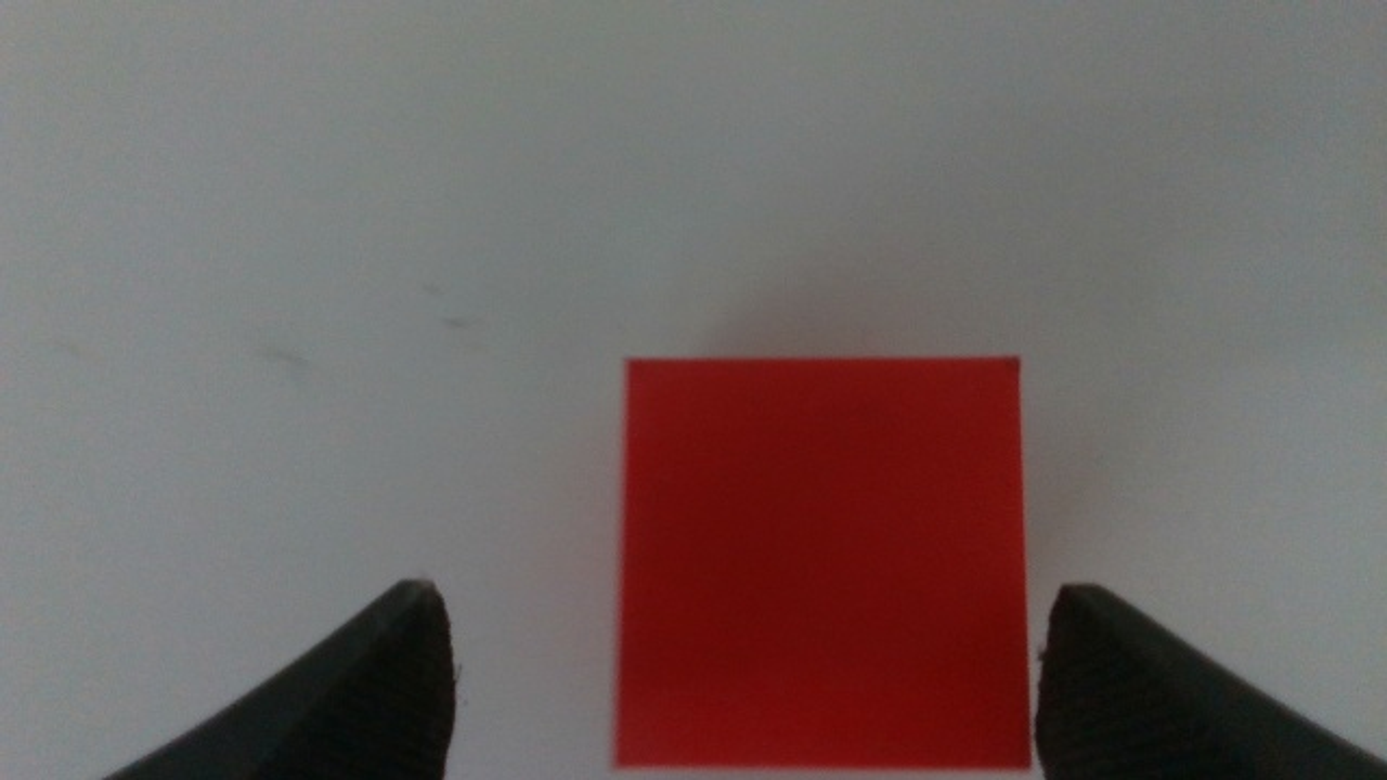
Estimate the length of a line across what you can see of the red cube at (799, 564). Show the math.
Physical size ≈ 4.9 cm
Edges: (620, 564), (1023, 564)
Apparent size = 1023 - 620 = 403 px
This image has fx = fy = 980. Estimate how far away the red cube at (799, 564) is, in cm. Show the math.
Distance = focal length × physical size / apparent size = 980 × 4.9 / 403 = 11.9 cm
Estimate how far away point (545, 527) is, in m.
0.17
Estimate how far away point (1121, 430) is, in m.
0.17
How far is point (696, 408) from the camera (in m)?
0.12
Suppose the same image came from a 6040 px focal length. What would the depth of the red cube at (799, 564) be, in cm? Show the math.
Distance = focal length × physical size / apparent size = 6040 × 4.9 / 403 = 73.4 cm
